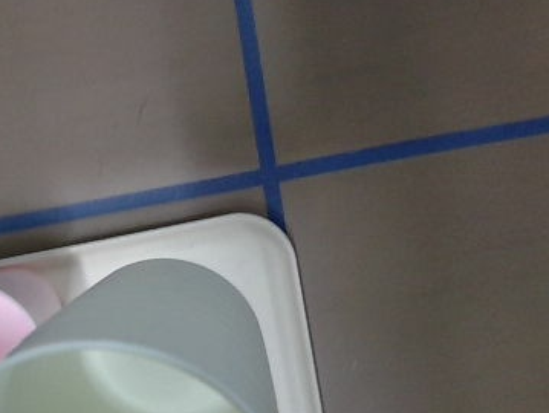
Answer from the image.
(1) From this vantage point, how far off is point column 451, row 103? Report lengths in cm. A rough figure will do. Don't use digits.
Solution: forty-three centimetres
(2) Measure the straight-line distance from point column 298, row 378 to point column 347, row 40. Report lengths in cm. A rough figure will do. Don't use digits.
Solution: twenty-one centimetres
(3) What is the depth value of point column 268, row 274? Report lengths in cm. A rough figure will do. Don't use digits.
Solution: forty-three centimetres
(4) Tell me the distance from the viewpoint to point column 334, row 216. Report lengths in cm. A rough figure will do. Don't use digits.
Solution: forty-three centimetres
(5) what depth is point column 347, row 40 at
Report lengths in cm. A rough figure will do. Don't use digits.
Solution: forty-two centimetres
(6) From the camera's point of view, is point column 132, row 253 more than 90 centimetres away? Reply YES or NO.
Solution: NO
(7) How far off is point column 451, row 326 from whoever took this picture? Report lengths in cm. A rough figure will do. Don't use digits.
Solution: forty-five centimetres
